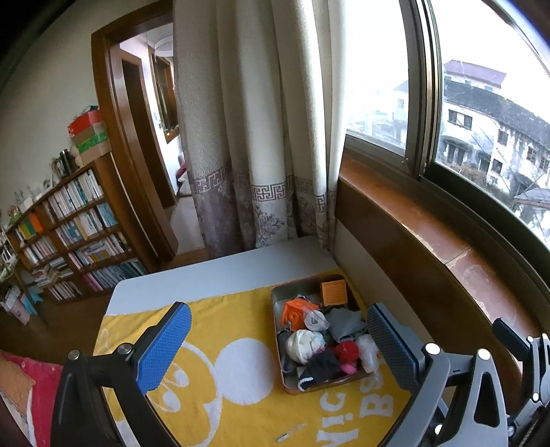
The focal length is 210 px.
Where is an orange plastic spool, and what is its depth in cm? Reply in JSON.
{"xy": [294, 314], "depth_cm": 38.9}
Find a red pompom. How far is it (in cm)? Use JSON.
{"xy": [347, 351], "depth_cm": 29.1}
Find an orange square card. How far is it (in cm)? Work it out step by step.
Pixel: (332, 291)
Opposite edges: (320, 294), (347, 291)
Span in the image = √((347 − 320)² + (294 − 291)²) = 27 px
Real span ≈ 5.8 cm
Distance from the camera = focal length × real span / span in the image = 210 × 5.8 / 27 = 45.1 cm
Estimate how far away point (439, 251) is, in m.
0.227
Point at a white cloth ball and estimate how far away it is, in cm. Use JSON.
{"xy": [304, 345], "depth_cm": 32.7}
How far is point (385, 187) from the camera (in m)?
0.372
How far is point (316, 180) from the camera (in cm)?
41.9
